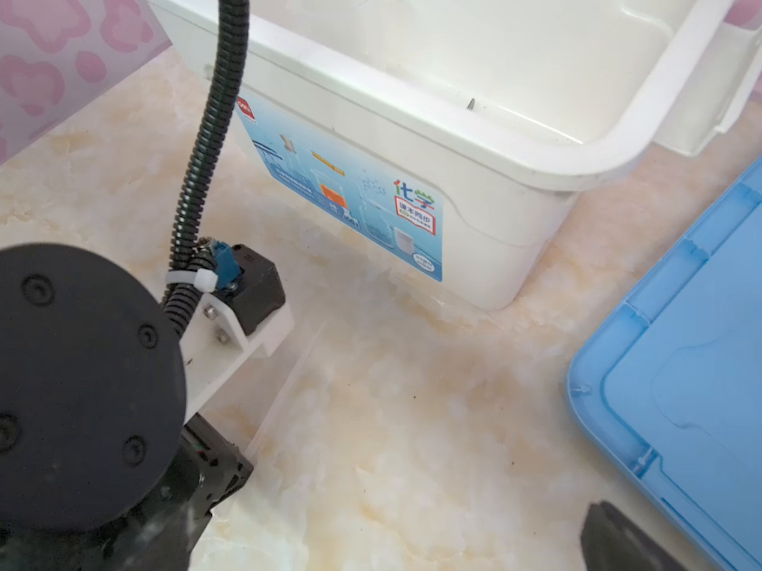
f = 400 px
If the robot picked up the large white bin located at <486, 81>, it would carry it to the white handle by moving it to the right in the frame.
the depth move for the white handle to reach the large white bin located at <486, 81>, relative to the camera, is farther
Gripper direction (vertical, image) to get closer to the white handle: up.
